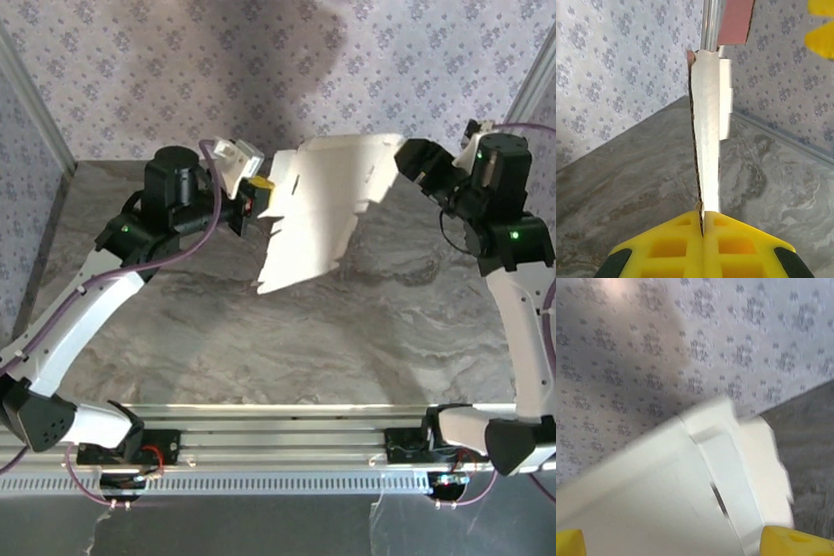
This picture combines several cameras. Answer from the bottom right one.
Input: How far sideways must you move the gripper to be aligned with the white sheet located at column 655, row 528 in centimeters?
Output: 1.2 cm to the left
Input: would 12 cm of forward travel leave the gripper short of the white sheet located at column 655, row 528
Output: No
